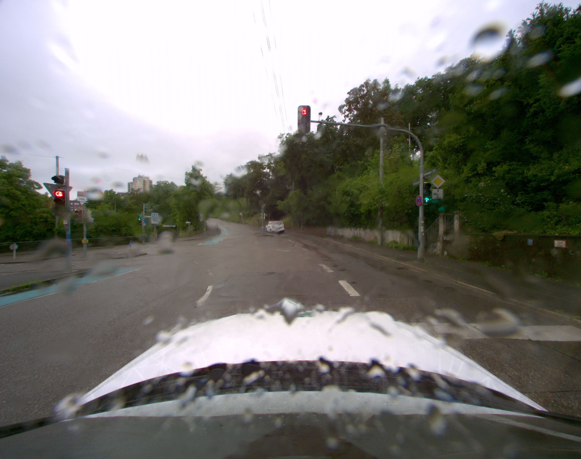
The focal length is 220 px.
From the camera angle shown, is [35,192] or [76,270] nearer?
[76,270]

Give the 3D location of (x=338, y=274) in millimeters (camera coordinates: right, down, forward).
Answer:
(1456, 1520, 7243)

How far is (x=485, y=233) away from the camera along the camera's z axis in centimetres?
800

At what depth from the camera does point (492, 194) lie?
7.76 meters

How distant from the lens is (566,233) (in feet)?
18.5

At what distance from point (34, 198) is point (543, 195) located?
3827cm

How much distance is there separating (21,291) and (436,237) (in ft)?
51.2

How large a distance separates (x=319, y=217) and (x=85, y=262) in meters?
24.9

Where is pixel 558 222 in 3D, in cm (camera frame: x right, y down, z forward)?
(757, -16, 624)

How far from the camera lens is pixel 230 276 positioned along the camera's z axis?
23.1 ft

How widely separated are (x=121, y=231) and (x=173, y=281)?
2440 cm

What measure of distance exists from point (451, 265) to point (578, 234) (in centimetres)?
319

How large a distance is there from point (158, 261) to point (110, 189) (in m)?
79.8

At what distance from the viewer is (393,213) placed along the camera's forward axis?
45.5 feet

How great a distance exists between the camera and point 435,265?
8140mm

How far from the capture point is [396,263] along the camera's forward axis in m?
9.49

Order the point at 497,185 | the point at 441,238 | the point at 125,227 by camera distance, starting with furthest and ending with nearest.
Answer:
the point at 125,227, the point at 441,238, the point at 497,185

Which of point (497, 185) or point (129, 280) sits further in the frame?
point (497, 185)

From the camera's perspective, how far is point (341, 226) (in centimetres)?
2533

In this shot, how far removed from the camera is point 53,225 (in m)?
22.4

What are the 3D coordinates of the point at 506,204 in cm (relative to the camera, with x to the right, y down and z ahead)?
(727, -80, 747)

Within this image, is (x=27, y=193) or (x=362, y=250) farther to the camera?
(x=27, y=193)

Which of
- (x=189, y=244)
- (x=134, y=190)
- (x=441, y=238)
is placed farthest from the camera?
(x=134, y=190)
